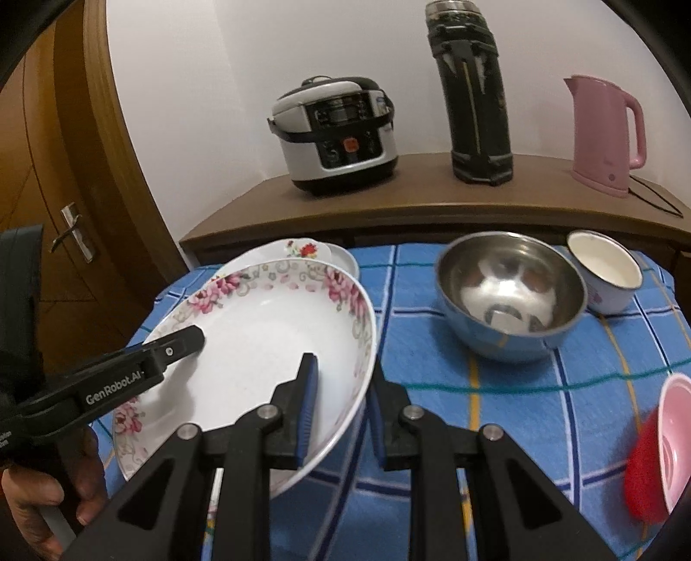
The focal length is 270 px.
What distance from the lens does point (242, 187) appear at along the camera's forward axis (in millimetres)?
686

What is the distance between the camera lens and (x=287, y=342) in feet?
0.512

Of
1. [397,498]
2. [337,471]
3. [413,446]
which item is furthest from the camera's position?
[337,471]

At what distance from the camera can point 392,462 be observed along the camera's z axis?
0.062m

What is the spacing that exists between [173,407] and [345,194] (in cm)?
39.9

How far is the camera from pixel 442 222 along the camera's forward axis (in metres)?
0.327

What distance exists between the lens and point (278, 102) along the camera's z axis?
1.161 ft

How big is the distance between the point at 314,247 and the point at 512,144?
2.067 ft

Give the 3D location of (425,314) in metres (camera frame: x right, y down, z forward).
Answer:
(0.082, 0.018, 0.235)

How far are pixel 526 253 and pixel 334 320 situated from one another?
7.23 inches

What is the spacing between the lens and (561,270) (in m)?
0.163

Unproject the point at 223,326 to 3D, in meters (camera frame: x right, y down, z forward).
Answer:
(-0.084, 0.024, 0.182)

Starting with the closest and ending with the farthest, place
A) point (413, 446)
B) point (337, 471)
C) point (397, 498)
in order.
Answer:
point (413, 446)
point (397, 498)
point (337, 471)

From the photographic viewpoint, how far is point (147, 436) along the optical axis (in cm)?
11.6

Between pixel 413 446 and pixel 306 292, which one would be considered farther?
pixel 306 292

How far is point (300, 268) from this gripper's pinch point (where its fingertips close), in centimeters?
7.5

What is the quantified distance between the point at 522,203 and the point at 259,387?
1.216 ft

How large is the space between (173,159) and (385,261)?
51.3 centimetres

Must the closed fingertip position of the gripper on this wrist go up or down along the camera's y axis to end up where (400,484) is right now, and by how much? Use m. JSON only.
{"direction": "down", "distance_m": 0.079}

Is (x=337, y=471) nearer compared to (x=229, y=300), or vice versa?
(x=337, y=471)

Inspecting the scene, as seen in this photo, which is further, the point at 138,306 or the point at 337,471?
the point at 138,306

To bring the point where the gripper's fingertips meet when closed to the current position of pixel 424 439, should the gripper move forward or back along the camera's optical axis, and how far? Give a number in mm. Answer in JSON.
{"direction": "back", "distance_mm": 68}

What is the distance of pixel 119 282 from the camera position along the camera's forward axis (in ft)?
1.683

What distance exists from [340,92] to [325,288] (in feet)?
1.129

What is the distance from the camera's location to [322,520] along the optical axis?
0.118 metres

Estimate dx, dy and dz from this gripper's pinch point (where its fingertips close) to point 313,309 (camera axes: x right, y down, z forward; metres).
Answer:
(-0.016, -0.027, 0.035)

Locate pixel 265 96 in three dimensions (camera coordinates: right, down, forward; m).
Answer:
(-0.212, -0.590, 0.600)
